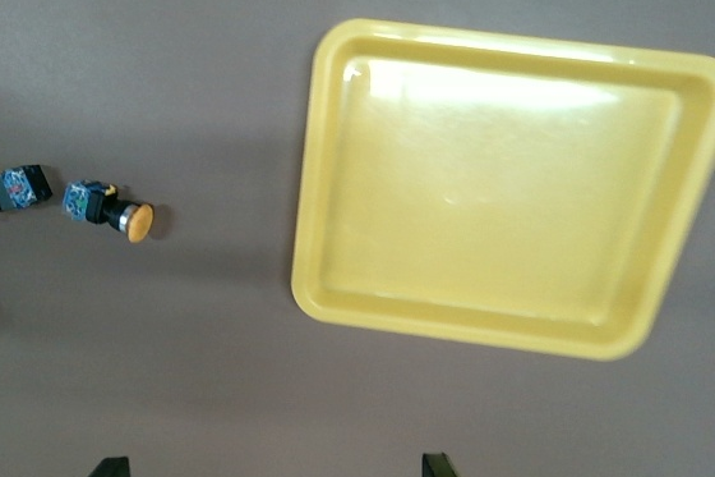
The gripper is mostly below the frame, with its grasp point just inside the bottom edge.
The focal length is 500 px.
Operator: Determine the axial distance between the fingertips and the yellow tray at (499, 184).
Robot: Approximately 29.4 cm
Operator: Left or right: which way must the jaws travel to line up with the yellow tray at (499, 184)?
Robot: Right
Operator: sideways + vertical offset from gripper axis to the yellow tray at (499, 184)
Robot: Right 18.5 cm and up 11.5 cm
